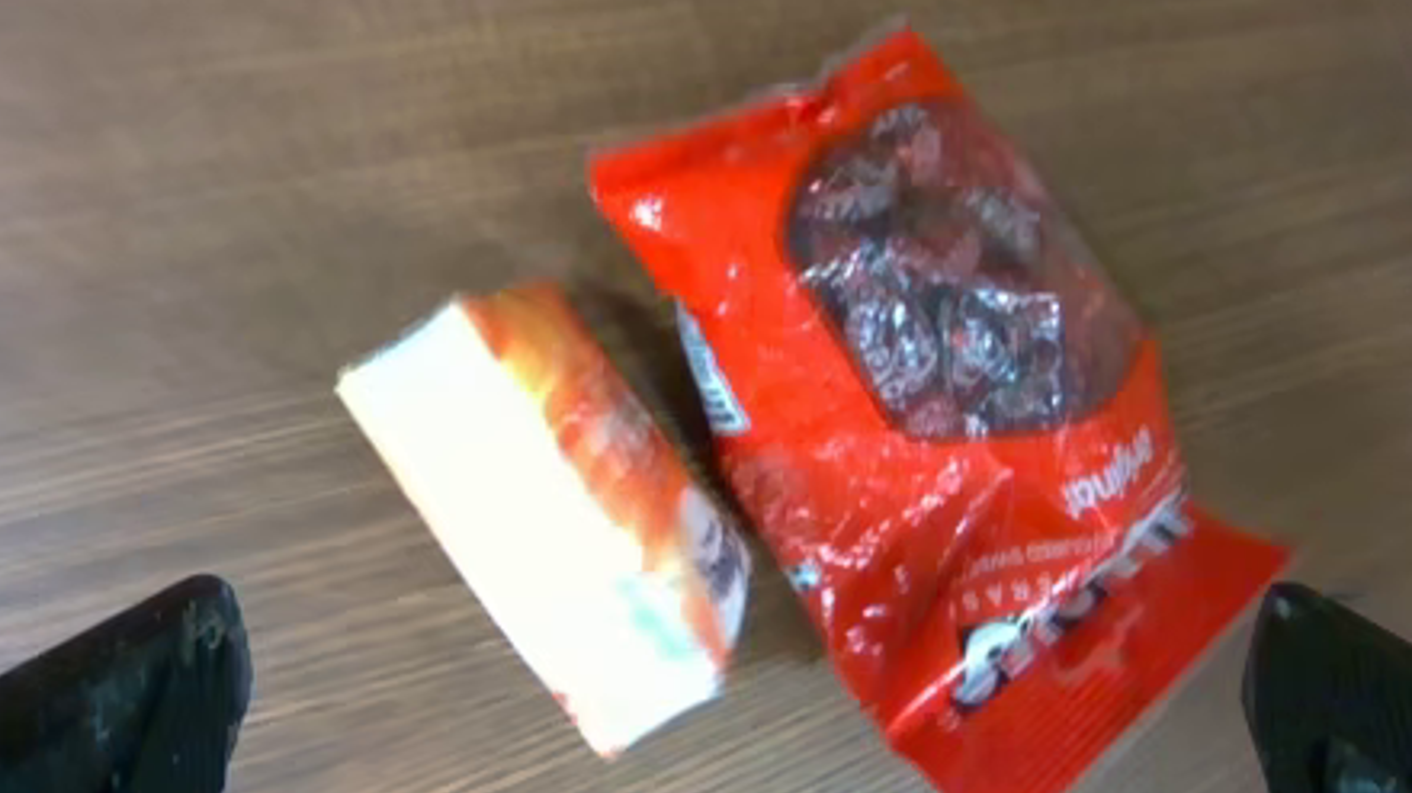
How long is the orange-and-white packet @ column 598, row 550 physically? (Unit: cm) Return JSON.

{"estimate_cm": 7.3}

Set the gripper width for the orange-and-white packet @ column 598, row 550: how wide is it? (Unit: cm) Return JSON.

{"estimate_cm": 4.0}

